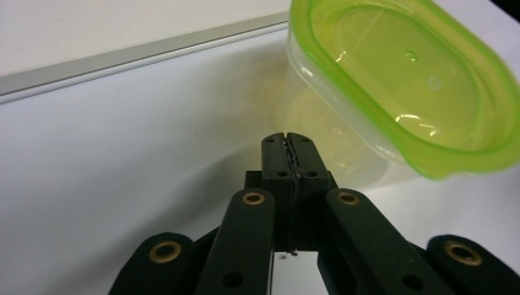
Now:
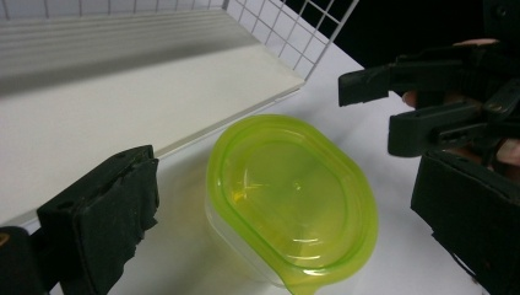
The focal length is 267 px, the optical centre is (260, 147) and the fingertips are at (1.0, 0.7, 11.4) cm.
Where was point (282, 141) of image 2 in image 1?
[385, 9]
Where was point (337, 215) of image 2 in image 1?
[466, 100]
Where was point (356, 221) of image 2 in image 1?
[494, 113]
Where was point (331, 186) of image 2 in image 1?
[456, 68]
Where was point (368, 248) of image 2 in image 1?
[516, 148]
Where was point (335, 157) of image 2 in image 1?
[461, 36]
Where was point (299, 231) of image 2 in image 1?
[417, 106]
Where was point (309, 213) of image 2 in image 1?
[428, 89]
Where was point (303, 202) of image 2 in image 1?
[420, 75]
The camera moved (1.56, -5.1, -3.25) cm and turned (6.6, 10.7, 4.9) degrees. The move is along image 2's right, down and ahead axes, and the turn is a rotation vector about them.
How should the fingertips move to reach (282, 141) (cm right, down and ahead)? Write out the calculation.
In image 1: (385, 9)
Lens distortion: small
With the camera's turn undone = (385, 9) rotated by (-6.6, -10.7, -4.9) degrees = (315, 46)
Disparity in y = 46 − 141 = -95 px
Pixels from centre = 46 − 147 = -101 px
Depth = (focal length × move down − pixels from centre × move ahead) ÷ disparity = (267 × (-5.1) − (-101) × (-3.25)) ÷ (-95) = (-1361.7 − 328.25) ÷ (-95) = -1689.95 ÷ (-95) = 17.8 cm
Right of the camera = (x − centre x) × depth ÷ focal length = (282 − 260) × 17.8 ÷ 267 = 1.5 cm
Down from the camera = (y − centre y) × depth ÷ focal length = (141 − 147) × 17.8 ÷ 267 = -0.4 cm
Offset = (right, down, depth) − fingertips = (1.5, -0.4, 17.8) − (1.0, 0.7, 11.4) = (0.5, -1.1, 6.4) cm
Is that point where the fingertips would close? no
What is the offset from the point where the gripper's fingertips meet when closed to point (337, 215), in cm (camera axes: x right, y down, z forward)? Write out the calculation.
In image 1: (466, 100)
Lens distortion: small
With the camera's turn undone = (466, 100) rotated by (-6.6, -10.7, -4.9) degrees = (391, 121)
Disparity in y = 121 − 215 = -94 px
Pixels from centre = 121 − 147 = -26 px
Depth = (focal length × move down − pixels from centre × move ahead) ÷ disparity = (267 × (-5.1) − (-26) × (-3.25)) ÷ (-94) = (-1361.7 − 84.5) ÷ (-94) = -1446.2 ÷ (-94) = 15.4 cm
Right of the camera = (x − centre x) × depth ÷ focal length = (337 − 260) × 15.4 ÷ 267 = 4.4 cm
Down from the camera = (y − centre y) × depth ÷ focal length = (215 − 147) × 15.4 ÷ 267 = 3.9 cm
Offset = (right, down, depth) − fingertips = (4.4, 3.9, 15.4) − (1.0, 0.7, 11.4) = (3.4, 3.2, 4.0) cm
Is that point where the fingertips would close? no
